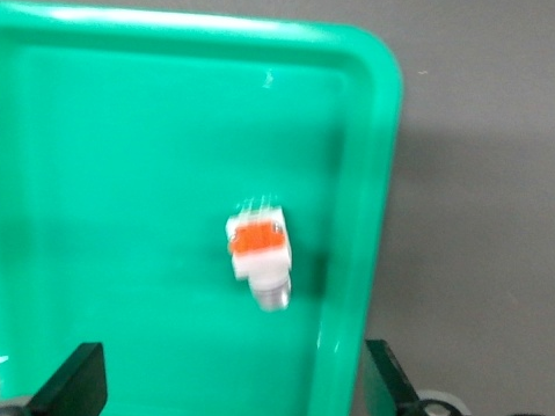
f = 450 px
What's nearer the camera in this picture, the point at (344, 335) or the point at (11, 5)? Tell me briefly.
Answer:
Going with the point at (11, 5).
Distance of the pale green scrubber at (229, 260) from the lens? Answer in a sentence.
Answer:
I'd need a view that shows the pale green scrubber, and this one doesn't.
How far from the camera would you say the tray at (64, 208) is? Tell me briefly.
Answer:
Around 0.312 meters.
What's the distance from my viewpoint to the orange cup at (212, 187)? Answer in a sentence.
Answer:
There isn't an orange cup in this view.
